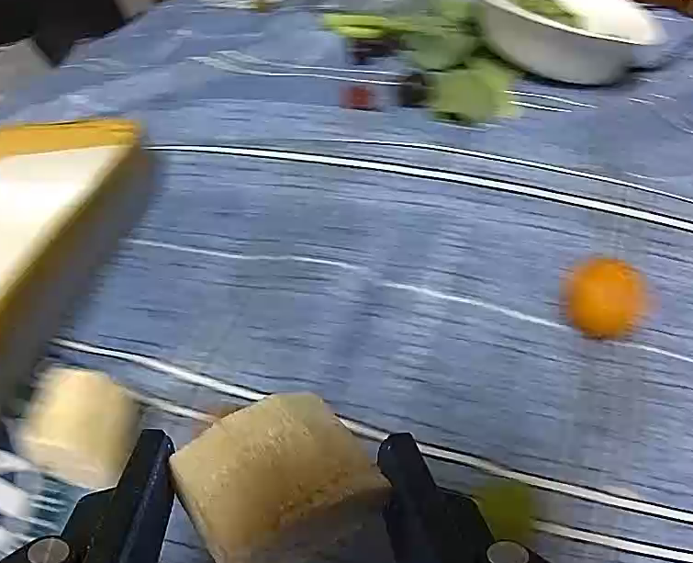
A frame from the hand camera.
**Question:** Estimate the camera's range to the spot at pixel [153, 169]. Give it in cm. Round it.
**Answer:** Roughly 29 cm

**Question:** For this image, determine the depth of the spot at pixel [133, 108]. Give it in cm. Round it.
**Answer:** Roughly 37 cm

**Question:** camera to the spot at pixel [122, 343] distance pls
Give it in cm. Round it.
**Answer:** Roughly 22 cm

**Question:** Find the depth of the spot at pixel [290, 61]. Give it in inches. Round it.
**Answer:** Roughly 17 in

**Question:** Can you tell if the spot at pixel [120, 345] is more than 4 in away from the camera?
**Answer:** Yes

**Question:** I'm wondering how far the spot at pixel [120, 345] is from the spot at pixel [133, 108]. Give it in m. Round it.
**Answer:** Roughly 0.22 m

